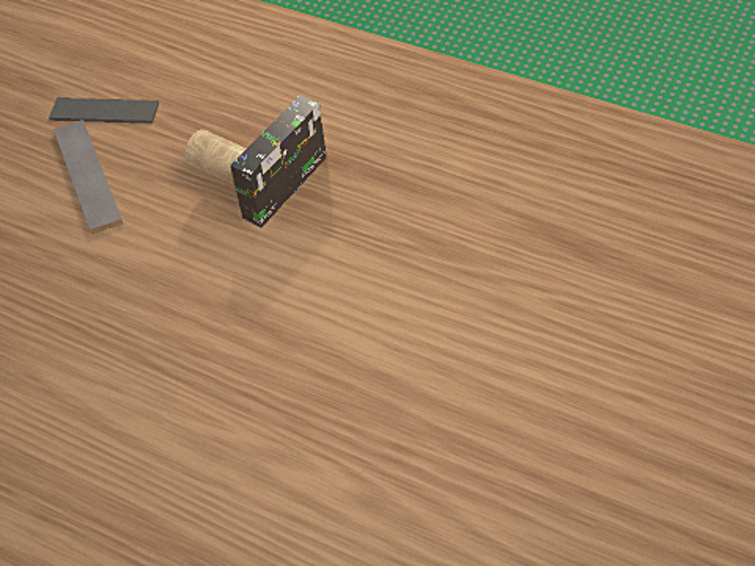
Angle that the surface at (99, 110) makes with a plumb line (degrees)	89
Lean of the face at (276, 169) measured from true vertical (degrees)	0
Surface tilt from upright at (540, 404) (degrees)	90
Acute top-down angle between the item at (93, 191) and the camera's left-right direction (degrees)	67
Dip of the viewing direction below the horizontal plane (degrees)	51
